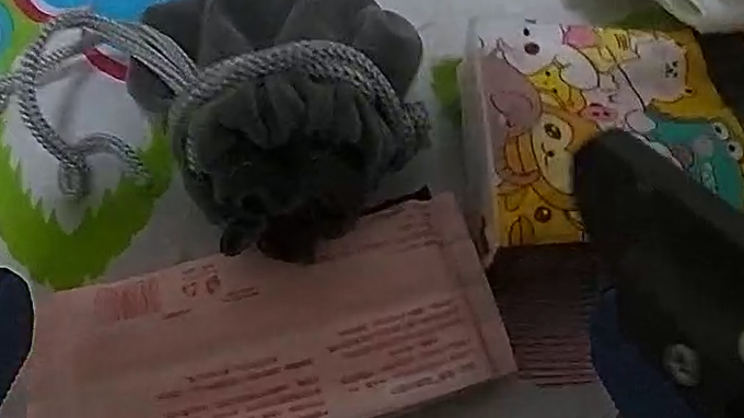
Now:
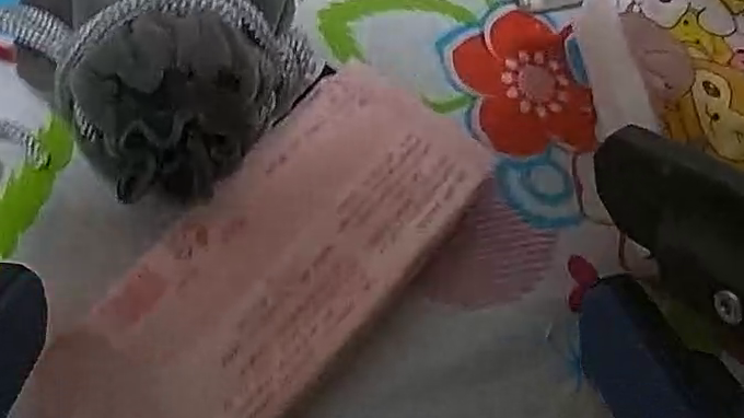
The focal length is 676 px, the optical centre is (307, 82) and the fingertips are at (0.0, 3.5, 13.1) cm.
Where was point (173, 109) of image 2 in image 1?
[294, 177]
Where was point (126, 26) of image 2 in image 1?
[258, 80]
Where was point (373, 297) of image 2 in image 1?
[457, 377]
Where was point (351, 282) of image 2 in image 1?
[431, 362]
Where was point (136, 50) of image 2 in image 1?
[265, 108]
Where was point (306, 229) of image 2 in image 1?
[394, 302]
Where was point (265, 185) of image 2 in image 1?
[367, 255]
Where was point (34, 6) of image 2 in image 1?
[156, 28]
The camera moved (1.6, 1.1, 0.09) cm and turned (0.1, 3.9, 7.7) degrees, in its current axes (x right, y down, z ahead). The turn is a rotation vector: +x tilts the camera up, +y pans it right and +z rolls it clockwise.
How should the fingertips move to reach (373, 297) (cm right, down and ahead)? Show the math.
In image 1: (457, 377)
Lens distortion: too large to triangulate
Depth ≈ 11.1 cm
Right of the camera ≈ 1.1 cm
Down from the camera ≈ 3.7 cm
From the fingertips = (right, down, depth) - fingertips = (1.1, 3.7, 11.1) - (0.0, 3.5, 13.1) = (1.1, 0.2, -2.0) cm
Is that point where the fingertips would close? yes
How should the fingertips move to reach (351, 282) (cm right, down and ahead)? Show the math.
In image 1: (431, 362)
Lens distortion: too large to triangulate
Depth ≈ 11.2 cm
Right of the camera = (x - centre x) * depth / focal length = (351 - 307) * 11.2 / 676 = 0.7 cm
Down from the camera = (y - centre y) * depth / focal length = (282 - 82) * 11.2 / 676 = 3.3 cm
From the fingertips = (right, down, depth) - fingertips = (0.7, 3.3, 11.2) - (0.0, 3.5, 13.1) = (0.7, -0.2, -1.9) cm
Is that point where the fingertips would close? yes
